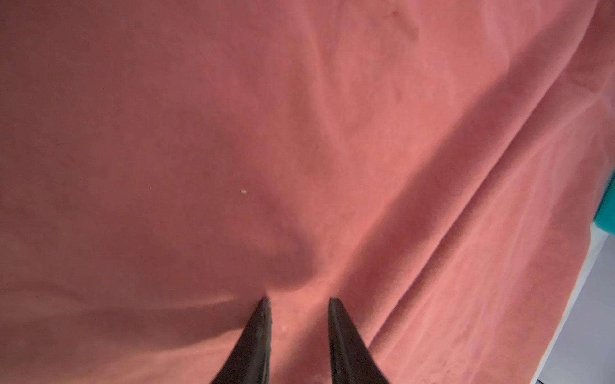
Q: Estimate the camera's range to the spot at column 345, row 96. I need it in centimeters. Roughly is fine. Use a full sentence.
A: Along the camera's viewing axis, the spot at column 345, row 96 is 9 cm out.
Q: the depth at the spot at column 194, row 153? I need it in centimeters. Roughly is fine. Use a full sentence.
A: The camera is separated from the spot at column 194, row 153 by 7 cm.
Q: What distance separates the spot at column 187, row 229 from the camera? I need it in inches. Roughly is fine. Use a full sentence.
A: The spot at column 187, row 229 is at a depth of 3 in.
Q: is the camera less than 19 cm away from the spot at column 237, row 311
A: Yes.
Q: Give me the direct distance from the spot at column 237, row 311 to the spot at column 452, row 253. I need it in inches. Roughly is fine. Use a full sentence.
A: In the real scene, the spot at column 237, row 311 and the spot at column 452, row 253 are separated by 6 in, point to point.
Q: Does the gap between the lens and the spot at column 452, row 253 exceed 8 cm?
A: Yes.
